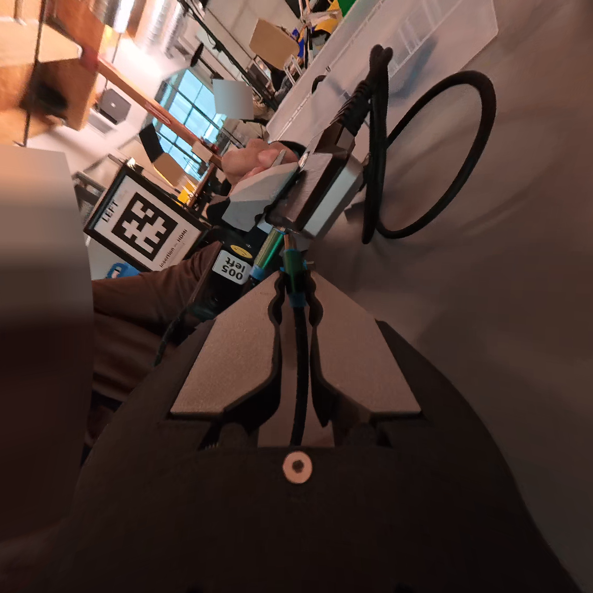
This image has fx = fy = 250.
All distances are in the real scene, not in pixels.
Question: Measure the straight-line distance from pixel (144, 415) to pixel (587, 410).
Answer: 155 mm.

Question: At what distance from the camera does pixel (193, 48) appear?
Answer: 4976 mm.

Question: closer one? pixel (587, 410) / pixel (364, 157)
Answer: Pixel (587, 410).

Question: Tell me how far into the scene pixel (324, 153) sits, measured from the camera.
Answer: 118 mm.

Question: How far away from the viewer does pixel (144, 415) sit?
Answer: 63 mm.

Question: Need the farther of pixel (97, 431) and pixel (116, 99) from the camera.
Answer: Pixel (116, 99).

